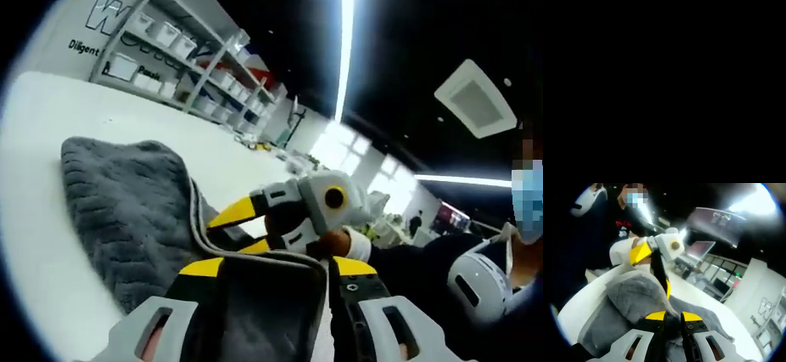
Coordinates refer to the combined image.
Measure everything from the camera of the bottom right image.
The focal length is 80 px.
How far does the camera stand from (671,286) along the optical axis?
13.56 inches

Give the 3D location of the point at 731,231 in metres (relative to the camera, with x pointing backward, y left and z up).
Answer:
(-0.402, -0.458, 0.337)

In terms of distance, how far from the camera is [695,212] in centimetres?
65.2

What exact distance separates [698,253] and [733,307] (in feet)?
7.901

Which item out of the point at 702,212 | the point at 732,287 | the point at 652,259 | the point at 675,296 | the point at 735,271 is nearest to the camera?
the point at 652,259

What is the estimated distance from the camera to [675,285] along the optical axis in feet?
1.246

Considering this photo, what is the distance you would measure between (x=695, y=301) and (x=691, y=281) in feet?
7.238

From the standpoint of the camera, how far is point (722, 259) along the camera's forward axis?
3665 mm

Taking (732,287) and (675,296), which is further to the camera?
(732,287)

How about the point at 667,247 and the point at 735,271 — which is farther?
the point at 735,271

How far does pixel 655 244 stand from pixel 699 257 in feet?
1.404

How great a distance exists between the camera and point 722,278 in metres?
3.273

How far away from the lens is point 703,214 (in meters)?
0.579

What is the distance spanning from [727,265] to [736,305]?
2.330 metres

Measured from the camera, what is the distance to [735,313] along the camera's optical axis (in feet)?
5.405

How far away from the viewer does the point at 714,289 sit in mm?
2104

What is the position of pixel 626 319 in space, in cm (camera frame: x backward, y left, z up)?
(-8.8, 6.6, -6.2)

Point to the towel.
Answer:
(636, 294)
